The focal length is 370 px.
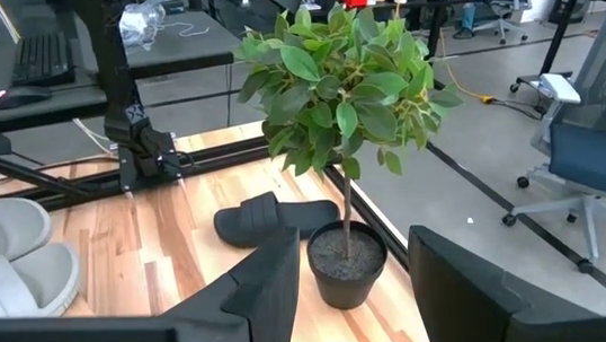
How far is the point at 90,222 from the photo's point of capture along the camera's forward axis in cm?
75.5

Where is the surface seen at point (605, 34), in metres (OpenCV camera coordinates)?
(1.508, -0.681, 1.730)

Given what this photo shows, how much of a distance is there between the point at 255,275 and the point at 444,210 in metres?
2.297

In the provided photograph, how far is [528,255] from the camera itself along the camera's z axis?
1881 millimetres

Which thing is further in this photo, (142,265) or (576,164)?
(576,164)

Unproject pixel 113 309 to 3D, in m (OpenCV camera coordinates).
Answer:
(-0.305, 0.223, 0.598)

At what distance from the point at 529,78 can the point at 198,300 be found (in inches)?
172.69

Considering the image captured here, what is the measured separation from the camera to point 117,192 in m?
0.822

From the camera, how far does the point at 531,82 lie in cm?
351.3

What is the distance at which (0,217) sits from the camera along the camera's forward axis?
49.5 cm

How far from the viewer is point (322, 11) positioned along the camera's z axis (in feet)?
8.383

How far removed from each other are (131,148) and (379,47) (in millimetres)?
639

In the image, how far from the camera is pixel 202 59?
1.180 metres

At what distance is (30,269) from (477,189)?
2.412m

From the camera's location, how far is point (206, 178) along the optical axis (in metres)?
0.874

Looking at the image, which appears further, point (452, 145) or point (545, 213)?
point (452, 145)

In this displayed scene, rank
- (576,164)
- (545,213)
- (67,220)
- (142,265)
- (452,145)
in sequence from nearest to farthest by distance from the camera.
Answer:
(142,265)
(67,220)
(576,164)
(545,213)
(452,145)

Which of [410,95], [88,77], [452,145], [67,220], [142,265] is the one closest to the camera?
[410,95]

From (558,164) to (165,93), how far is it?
3.208m

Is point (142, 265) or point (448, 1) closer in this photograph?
point (142, 265)

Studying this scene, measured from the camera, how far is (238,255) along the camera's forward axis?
68.7cm

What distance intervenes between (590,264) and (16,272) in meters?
2.257

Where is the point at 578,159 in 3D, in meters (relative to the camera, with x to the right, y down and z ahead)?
(1.337, -0.055, 1.683)
